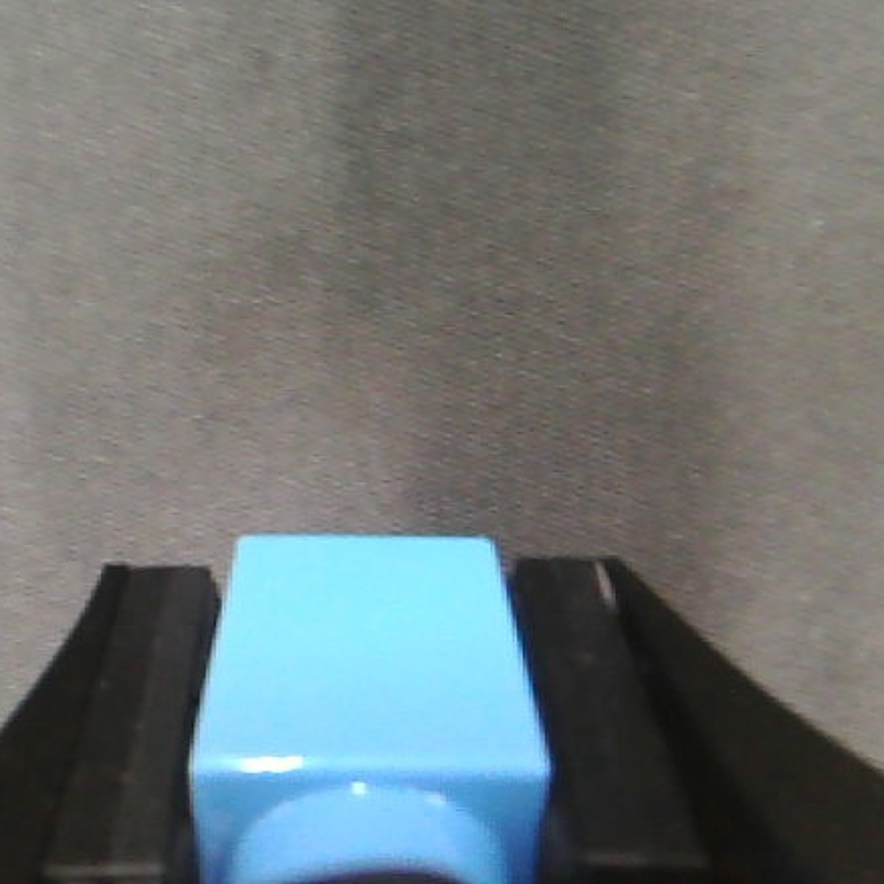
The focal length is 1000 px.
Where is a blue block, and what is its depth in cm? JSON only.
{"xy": [370, 737], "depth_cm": 7.9}
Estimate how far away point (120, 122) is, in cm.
19.7
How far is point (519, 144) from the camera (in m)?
0.19
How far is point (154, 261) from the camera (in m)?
0.20
